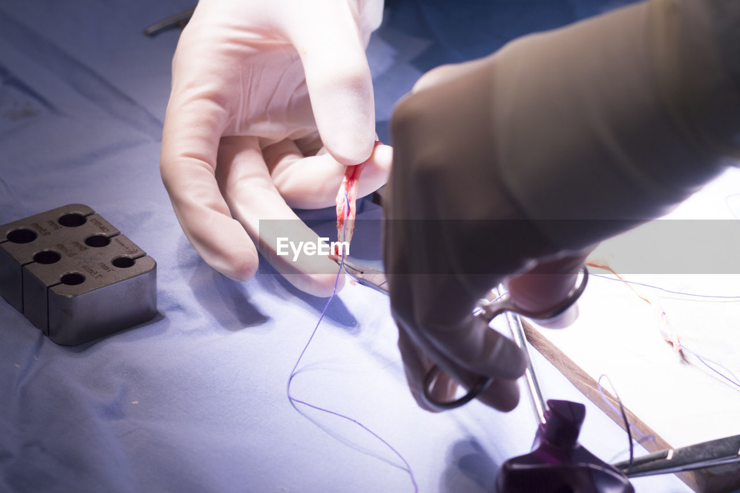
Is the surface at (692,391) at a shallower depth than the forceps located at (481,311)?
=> nope
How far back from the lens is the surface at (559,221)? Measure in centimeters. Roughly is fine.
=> roughly 39 cm
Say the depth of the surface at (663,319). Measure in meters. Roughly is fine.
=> roughly 0.64 m
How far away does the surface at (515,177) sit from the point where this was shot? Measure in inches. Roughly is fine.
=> roughly 15 in
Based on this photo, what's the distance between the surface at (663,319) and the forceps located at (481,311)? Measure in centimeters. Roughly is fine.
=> roughly 20 cm
